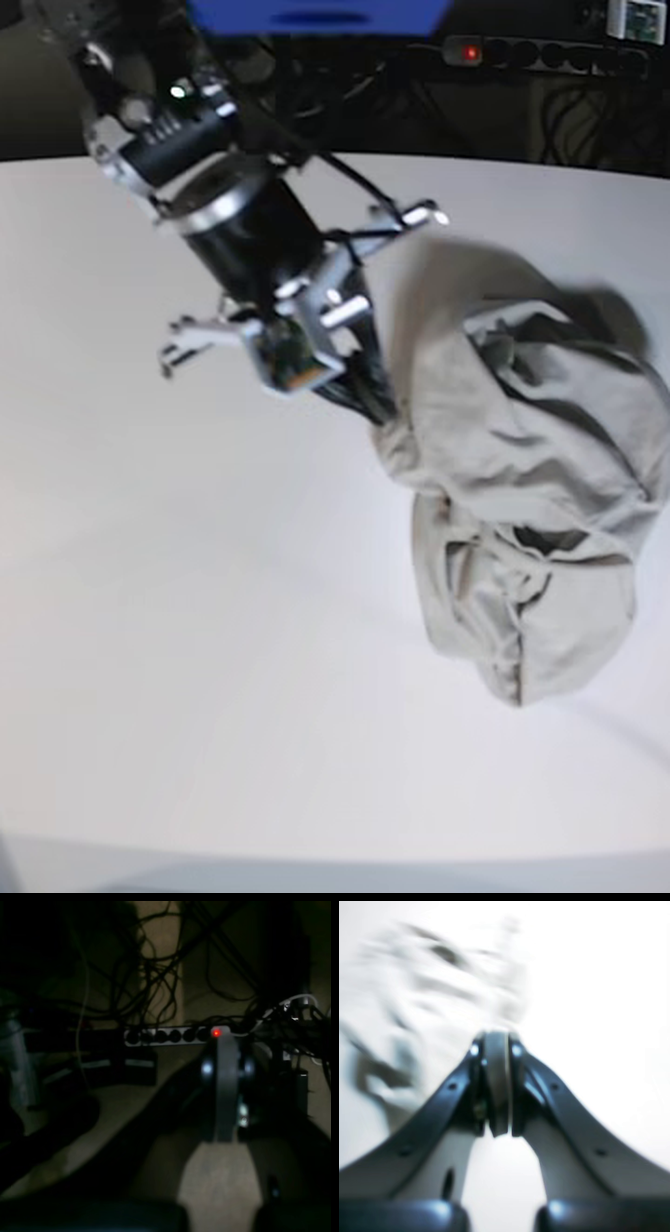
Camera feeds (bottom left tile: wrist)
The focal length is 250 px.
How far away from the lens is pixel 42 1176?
1.004 metres

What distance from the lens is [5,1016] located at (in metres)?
0.784

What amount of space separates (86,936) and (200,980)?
37.3 cm

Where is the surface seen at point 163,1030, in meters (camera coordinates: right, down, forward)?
(0.000, -0.105, 0.740)

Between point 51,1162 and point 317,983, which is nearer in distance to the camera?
point 317,983

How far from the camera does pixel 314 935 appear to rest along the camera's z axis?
692 millimetres

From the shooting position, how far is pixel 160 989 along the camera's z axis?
79.7cm

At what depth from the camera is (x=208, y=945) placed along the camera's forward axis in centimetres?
74.1

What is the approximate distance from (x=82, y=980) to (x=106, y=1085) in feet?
1.119

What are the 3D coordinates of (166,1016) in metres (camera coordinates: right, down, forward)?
(0.007, -0.156, 0.805)

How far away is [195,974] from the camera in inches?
30.13

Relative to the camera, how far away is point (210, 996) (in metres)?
0.762

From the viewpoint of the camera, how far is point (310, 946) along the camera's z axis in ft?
2.294

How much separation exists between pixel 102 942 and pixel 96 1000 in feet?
0.569

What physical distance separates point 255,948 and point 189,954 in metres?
0.198

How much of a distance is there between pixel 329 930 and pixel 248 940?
0.260 m

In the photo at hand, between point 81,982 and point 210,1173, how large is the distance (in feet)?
2.515

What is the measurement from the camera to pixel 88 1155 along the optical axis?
94.4 cm

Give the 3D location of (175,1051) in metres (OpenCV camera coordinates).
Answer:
(0.037, -0.047, 0.807)
